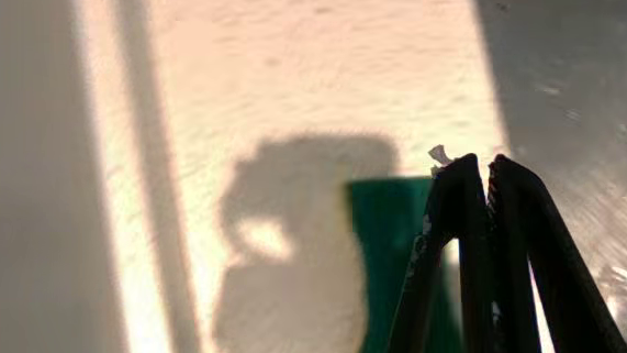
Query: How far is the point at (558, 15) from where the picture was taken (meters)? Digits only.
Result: 0.547
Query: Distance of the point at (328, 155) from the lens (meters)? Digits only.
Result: 0.334
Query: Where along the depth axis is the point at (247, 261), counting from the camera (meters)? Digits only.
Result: 0.329
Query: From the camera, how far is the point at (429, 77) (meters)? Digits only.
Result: 0.331
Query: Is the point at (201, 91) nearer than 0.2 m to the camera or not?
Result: no
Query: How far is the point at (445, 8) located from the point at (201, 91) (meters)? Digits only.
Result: 0.122
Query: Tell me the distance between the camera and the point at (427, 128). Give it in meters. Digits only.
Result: 0.325
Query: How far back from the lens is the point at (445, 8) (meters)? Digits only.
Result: 0.338
